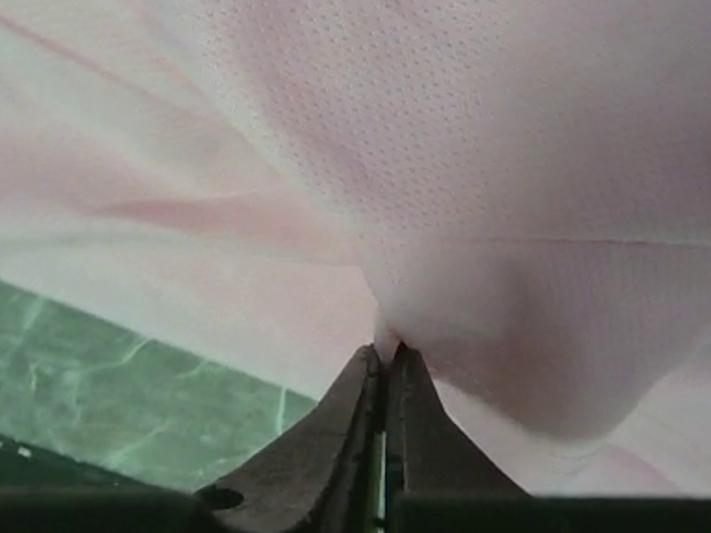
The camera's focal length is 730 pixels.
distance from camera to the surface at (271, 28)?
It's about 12.4 cm away.
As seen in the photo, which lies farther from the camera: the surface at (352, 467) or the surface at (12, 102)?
That would be the surface at (12, 102).
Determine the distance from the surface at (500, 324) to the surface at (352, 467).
Straight line: 6.9 cm.
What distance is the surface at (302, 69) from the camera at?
I'd estimate 12.7 cm.
